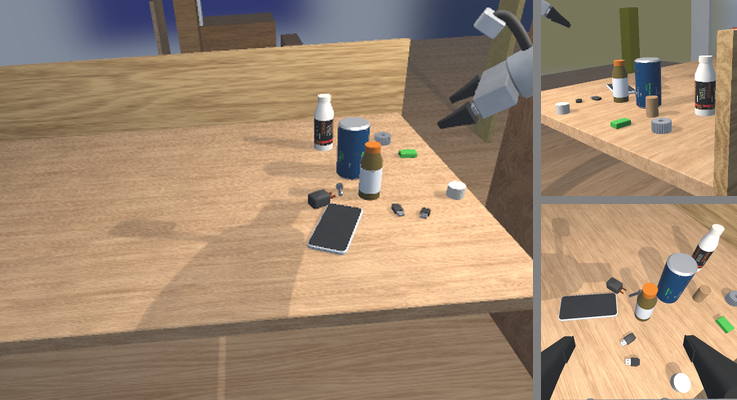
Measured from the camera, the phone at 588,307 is 35.3 cm away.
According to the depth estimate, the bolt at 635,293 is 38.5 cm from the camera.
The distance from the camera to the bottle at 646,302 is 28.3 cm.
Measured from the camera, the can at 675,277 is 29.8 cm away.
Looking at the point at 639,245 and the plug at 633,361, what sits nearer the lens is the plug at 633,361.
